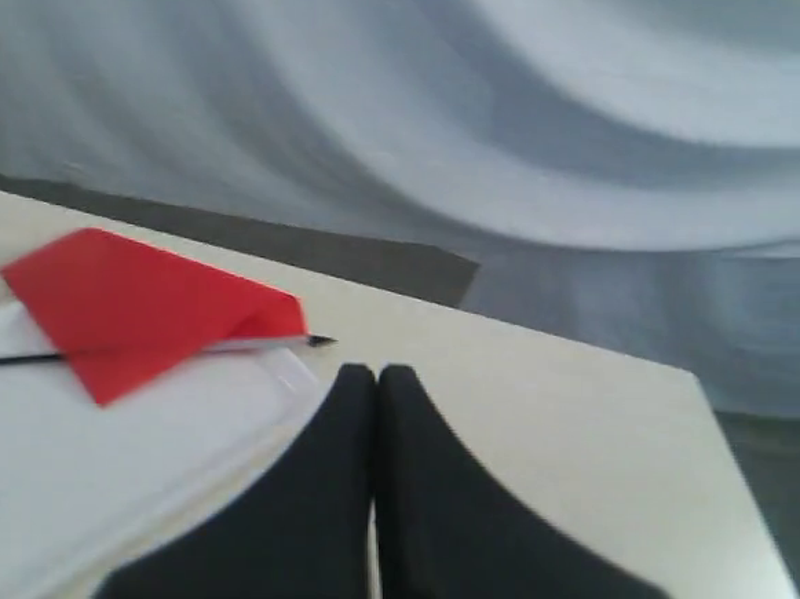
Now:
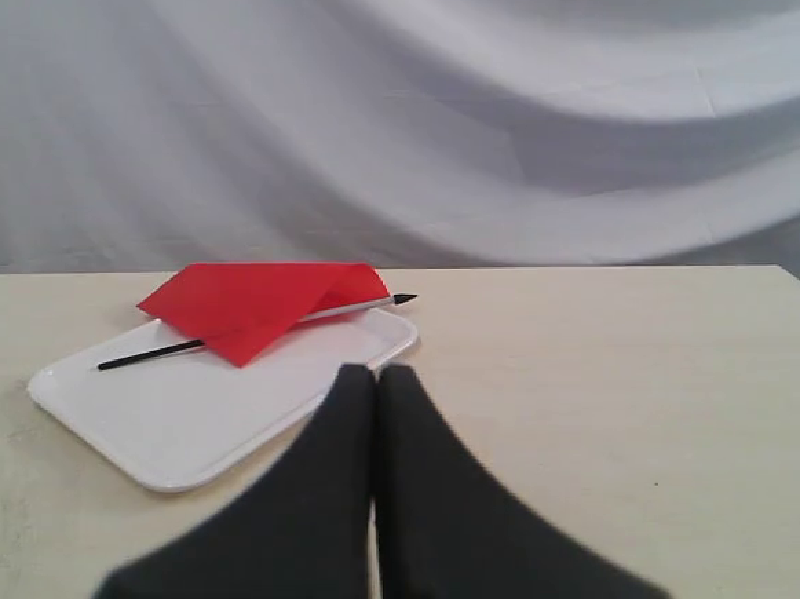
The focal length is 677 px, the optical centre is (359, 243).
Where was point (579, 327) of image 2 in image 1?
[489, 428]
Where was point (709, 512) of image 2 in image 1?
out of view
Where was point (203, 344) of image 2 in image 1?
[66, 361]
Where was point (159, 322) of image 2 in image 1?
[19, 309]
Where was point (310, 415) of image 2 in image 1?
[176, 518]
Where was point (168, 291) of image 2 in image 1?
[44, 261]
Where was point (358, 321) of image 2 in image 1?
[262, 360]
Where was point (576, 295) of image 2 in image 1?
[495, 375]
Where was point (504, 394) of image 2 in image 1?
hidden
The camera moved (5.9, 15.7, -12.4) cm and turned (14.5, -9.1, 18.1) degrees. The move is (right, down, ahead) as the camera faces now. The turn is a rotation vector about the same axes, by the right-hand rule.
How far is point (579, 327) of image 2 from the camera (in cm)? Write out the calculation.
In image 1: (489, 428)
Lens distortion: small
With the camera's turn undone = (489, 428) rotated by (-14.5, 9.1, -18.1) degrees = (714, 565)
Parallax in y = 565 - 327 = 238 px
Pixels from centre = 565 - 243 = 322 px
Depth = (focal length * move down - pixels from centre * move ahead) / parallax = (677 * 15.7 - 322 * (-12.4)) / 238 = (10628.9 - (-3992.8)) / 238 = 14621.7 / 238 = 61.4 cm
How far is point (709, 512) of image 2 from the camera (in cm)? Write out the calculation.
In image 1: out of view, so can't triangulate
Estimated depth ≈ 39.9 cm
